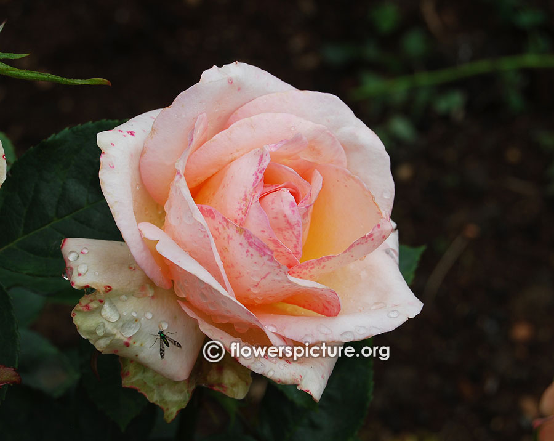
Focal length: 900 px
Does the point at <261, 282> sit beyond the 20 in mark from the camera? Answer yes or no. no
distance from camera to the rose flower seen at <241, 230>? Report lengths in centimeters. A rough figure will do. roughly 25 cm
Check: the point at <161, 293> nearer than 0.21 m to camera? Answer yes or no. no
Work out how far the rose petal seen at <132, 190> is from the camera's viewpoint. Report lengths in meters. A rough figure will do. roughly 0.27 m
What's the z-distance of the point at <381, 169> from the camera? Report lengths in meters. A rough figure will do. roughly 0.29 m
